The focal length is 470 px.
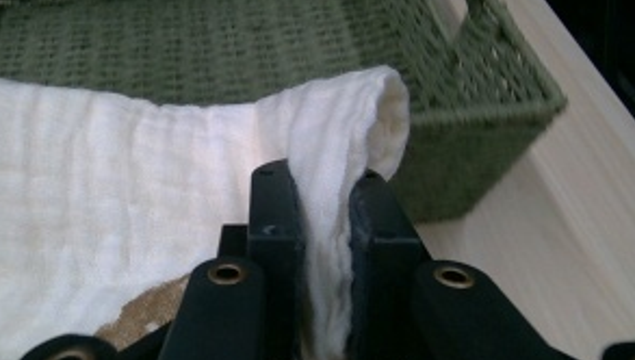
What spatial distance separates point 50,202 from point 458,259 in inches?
10.46

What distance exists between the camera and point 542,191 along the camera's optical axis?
34.3cm

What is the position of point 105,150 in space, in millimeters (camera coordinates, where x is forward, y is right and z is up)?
(90, -42, 6)

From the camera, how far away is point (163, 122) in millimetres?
96

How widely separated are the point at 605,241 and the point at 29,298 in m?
0.34

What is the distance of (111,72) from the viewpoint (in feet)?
1.16

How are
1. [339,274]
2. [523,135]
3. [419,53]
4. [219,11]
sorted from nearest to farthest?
1. [339,274]
2. [523,135]
3. [419,53]
4. [219,11]

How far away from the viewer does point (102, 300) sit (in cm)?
8.2

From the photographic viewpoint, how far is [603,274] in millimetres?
314

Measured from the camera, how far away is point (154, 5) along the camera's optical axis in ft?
1.30

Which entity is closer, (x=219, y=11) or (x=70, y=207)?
(x=70, y=207)

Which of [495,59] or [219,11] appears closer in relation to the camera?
[495,59]

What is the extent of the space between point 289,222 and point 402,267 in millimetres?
18

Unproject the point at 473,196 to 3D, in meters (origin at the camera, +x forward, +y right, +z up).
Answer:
(0.293, 0.092, -0.009)

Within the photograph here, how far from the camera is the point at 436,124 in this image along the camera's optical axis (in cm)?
21.4

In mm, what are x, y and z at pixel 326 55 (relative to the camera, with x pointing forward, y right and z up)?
(386, 6, 102)

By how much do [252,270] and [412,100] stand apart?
0.32 m

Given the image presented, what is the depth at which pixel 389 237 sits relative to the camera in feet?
0.24

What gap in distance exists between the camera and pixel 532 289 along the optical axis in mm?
303

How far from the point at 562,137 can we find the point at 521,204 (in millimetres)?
76

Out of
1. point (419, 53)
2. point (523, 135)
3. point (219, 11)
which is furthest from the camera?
point (219, 11)

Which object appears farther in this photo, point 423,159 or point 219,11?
point 219,11

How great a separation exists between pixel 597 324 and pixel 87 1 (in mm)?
449
